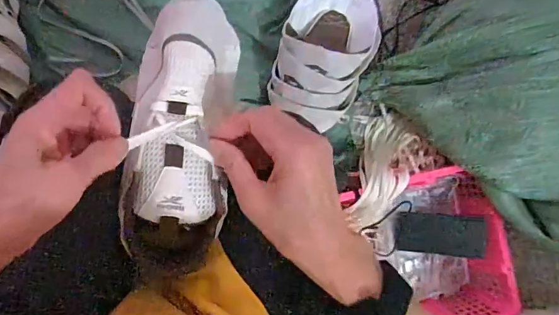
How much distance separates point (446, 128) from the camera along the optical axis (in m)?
0.884

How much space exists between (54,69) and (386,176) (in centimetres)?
65.6

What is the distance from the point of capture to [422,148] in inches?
36.12

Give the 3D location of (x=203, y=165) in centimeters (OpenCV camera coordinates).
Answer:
(-6.5, 0.7, 34.2)

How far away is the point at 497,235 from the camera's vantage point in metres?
0.850

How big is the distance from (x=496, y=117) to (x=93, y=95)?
0.745 meters

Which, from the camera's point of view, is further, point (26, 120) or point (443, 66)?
point (443, 66)

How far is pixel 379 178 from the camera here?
752mm

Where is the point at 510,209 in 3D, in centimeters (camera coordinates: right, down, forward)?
(42.6, 9.7, 82.2)

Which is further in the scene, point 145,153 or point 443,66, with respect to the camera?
point 443,66

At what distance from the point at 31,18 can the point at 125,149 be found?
1.893 ft

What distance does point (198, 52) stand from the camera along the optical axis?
1.119ft

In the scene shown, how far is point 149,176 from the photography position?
0.326 m

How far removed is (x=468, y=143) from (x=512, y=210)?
14.6cm

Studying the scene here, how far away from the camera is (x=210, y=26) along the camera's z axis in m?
0.367

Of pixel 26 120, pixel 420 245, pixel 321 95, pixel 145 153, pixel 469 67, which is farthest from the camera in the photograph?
pixel 420 245

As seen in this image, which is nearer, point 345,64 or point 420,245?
point 345,64

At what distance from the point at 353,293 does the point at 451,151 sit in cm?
67.7

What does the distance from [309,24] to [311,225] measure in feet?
1.847

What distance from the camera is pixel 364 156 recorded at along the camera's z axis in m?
0.879

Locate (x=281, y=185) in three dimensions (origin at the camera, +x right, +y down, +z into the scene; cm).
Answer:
(0.0, 2.1, 30.3)

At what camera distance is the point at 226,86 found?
37.2cm

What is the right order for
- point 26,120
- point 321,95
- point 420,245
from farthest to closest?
point 420,245 → point 321,95 → point 26,120
